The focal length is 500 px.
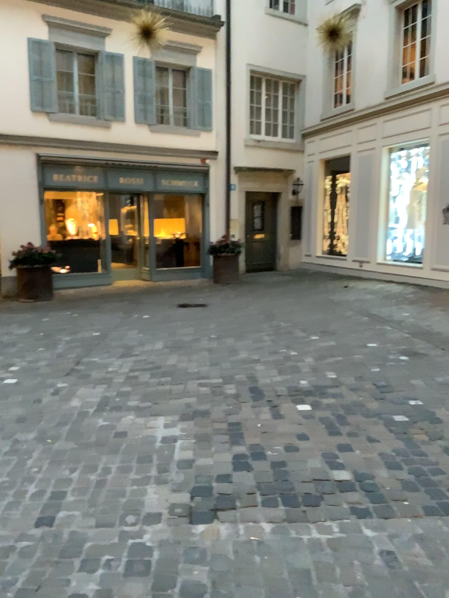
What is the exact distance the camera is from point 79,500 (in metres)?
2.42

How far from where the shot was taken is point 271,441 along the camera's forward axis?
3045mm

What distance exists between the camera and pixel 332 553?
2.03 meters

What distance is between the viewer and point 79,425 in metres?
3.27

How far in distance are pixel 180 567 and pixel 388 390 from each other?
239cm

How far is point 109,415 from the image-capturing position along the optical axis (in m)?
3.42

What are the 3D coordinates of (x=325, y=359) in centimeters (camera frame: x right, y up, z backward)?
(94, -63, -465)

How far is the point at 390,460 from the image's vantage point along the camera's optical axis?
9.18 feet

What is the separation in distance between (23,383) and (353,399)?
2.64 meters

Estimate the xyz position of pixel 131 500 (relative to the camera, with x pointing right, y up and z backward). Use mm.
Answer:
(-448, -1006, -2420)

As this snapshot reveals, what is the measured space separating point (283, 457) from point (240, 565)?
92 cm

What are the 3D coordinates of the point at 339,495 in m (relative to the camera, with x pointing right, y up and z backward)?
(0.57, -1.00, -2.46)

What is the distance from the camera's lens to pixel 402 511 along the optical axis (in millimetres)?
2332

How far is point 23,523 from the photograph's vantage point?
2252 mm

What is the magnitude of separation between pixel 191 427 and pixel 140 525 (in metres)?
1.05

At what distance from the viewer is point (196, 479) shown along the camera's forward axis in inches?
103
